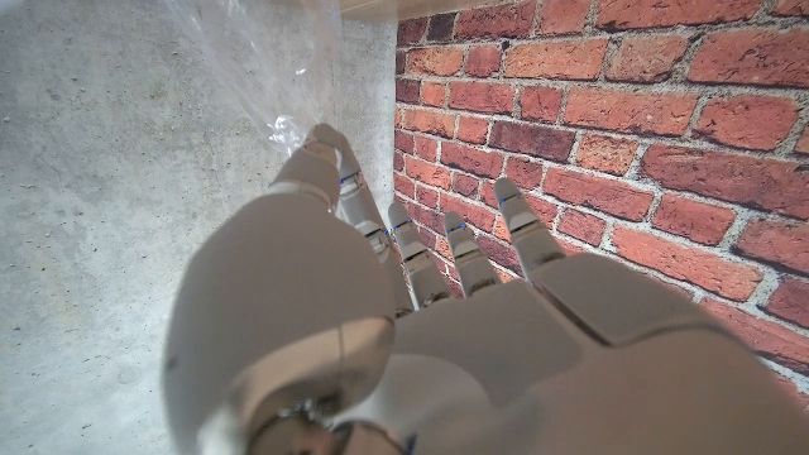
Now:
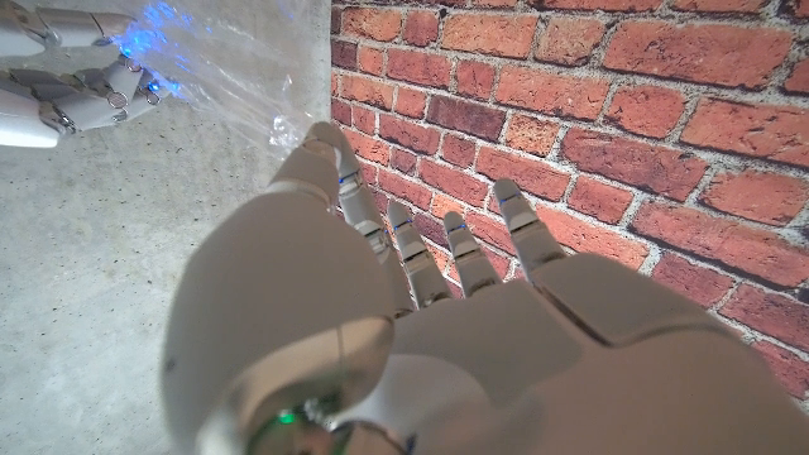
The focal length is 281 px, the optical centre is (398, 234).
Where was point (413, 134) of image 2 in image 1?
[475, 159]
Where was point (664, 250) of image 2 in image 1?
[784, 275]
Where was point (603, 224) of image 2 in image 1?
[699, 245]
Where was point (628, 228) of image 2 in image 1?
[732, 249]
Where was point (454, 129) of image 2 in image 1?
[518, 152]
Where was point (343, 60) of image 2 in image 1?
[407, 95]
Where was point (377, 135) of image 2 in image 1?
[438, 162]
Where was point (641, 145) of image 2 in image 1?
[743, 159]
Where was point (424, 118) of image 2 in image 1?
[486, 143]
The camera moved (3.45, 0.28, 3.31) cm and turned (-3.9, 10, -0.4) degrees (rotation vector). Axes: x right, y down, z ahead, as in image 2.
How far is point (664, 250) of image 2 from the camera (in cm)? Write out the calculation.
Match in image 1: (784, 275)
Lens distortion: small
Corrected for the turn = (784, 275) rotated by (3.9, -10, 0.4) degrees = (667, 252)
Shift in x = 667 − 664 = 3 px, too small to triangulate
Estimated depth ≈ 44.8 cm
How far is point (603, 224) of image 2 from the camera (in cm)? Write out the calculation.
Match in image 1: (699, 245)
Lens distortion: small
Corrected for the turn = (699, 245) rotated by (3.9, -10, 0.4) degrees = (609, 227)
Shift in x = 609 − 603 = 6 px, too small to triangulate
Estimated depth ≈ 49.0 cm
